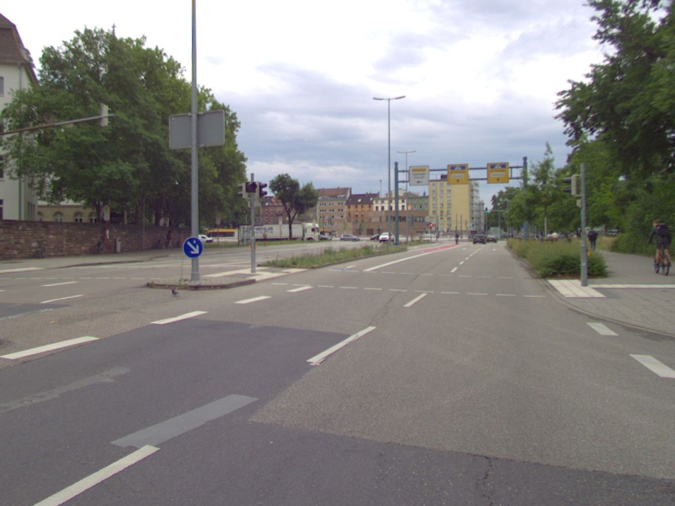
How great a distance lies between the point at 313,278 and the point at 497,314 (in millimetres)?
7763

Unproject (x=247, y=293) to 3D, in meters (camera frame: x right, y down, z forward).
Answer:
(-2.13, 0.92, 13.23)

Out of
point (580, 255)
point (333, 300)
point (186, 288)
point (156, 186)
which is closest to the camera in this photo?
point (333, 300)

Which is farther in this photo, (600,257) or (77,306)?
(600,257)

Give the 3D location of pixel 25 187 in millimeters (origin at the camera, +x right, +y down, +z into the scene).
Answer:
(-25972, -5208, 44636)

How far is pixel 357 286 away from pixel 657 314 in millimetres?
6860

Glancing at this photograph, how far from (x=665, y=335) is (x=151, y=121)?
40.7 m

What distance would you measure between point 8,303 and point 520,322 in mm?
9404

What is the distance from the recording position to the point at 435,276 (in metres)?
20.0

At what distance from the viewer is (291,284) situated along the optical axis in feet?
51.8

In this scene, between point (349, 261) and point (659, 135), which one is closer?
point (349, 261)

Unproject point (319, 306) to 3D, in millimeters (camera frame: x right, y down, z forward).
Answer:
(-384, 1012, 11470)

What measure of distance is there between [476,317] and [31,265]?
23.2m

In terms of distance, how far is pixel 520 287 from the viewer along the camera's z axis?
1636cm

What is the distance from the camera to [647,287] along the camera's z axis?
16.0 m

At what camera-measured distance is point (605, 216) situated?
75042 millimetres

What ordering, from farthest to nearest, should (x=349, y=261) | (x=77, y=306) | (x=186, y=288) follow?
(x=349, y=261)
(x=186, y=288)
(x=77, y=306)

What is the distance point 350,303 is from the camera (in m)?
12.1

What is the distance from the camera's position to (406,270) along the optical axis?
22.2 metres

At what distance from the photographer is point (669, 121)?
36.6 meters

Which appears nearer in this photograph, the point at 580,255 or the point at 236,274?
the point at 236,274

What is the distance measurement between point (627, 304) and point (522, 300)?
6.53ft

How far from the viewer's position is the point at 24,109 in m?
37.8
